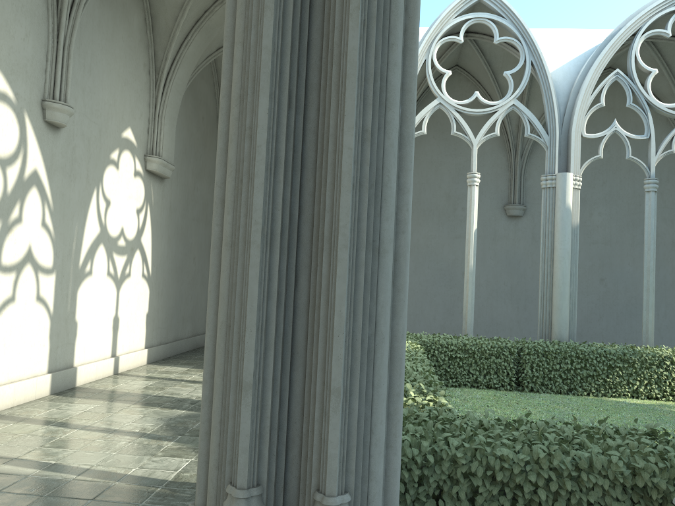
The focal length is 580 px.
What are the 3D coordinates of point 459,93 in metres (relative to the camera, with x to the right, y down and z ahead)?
(3.27, -4.30, 15.71)

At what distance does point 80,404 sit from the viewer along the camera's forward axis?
7.80m

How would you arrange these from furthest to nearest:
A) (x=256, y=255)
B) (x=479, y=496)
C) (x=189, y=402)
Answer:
(x=189, y=402) → (x=479, y=496) → (x=256, y=255)

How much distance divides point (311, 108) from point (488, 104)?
9.27m

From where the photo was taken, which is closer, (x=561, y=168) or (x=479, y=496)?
(x=479, y=496)

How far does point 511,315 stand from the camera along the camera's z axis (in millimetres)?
15238

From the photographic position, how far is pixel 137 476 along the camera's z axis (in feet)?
16.8

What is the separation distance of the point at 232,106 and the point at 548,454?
2.60 metres

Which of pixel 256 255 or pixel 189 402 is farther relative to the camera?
pixel 189 402

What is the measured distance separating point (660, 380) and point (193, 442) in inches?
312

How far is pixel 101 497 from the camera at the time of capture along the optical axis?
180 inches

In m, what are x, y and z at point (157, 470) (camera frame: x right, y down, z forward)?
(-1.63, 1.97, 5.30)

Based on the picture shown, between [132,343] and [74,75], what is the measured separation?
4.97 meters

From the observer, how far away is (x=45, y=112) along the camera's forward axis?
7.92 m

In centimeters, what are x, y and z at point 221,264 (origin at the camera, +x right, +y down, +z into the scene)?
(-61, 6, 305)

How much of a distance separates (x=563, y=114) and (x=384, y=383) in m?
10.2

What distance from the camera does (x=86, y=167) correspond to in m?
9.12

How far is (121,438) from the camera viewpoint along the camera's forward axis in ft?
20.6

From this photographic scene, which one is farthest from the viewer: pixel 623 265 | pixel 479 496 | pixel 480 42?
pixel 623 265

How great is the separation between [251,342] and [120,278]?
8.46 meters

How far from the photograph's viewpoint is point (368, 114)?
281 centimetres

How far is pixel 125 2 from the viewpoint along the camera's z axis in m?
10.2

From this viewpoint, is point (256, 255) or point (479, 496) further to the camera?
point (479, 496)
